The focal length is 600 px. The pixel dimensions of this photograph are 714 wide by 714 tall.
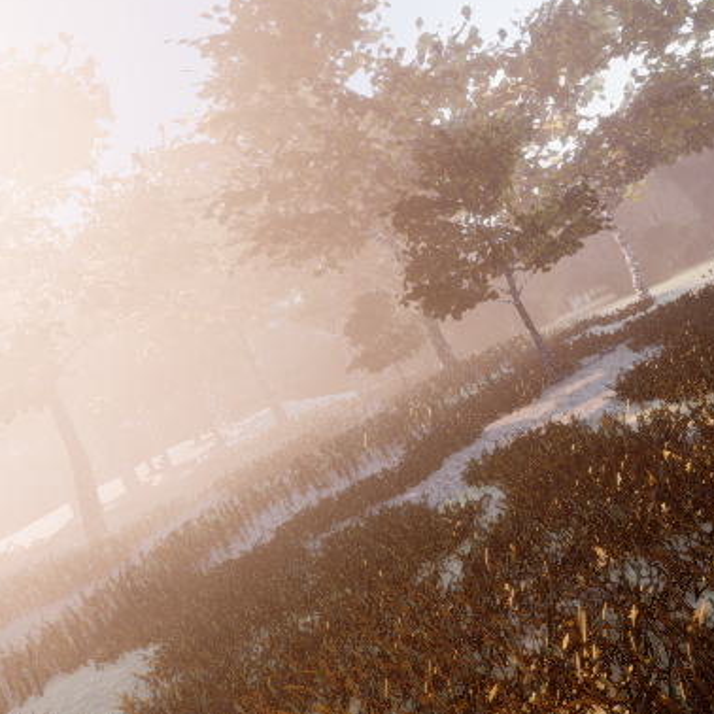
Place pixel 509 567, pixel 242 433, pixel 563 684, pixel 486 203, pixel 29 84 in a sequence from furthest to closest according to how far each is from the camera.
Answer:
pixel 242 433
pixel 29 84
pixel 486 203
pixel 509 567
pixel 563 684

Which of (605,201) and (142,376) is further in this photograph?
(142,376)

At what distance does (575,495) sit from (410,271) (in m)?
13.1

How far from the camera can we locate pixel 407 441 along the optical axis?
2253 cm

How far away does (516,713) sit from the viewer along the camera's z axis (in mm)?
5168

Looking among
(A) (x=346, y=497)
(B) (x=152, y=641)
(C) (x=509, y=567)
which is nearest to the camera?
(C) (x=509, y=567)

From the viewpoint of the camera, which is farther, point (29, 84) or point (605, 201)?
point (29, 84)

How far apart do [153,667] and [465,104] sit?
2702 centimetres

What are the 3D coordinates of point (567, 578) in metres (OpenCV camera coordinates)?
(2.26, 2.30, 6.70)

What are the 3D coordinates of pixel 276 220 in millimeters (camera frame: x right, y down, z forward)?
(-3940, -6973, 29616)

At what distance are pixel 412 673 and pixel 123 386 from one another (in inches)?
2564

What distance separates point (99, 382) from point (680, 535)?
66.4 meters

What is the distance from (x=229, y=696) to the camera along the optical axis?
7.92 meters

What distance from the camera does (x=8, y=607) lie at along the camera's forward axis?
30.0 m

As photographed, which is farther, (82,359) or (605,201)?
(82,359)

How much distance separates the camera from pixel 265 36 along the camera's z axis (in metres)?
29.9

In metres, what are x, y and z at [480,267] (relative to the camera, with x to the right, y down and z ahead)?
(3.76, -2.80, 17.86)

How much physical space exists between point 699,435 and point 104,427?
6935cm

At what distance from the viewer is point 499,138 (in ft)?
61.1

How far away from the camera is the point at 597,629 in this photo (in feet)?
17.7

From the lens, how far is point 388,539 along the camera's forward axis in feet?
36.9

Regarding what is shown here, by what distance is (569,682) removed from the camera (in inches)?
192

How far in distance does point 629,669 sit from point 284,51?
110 ft
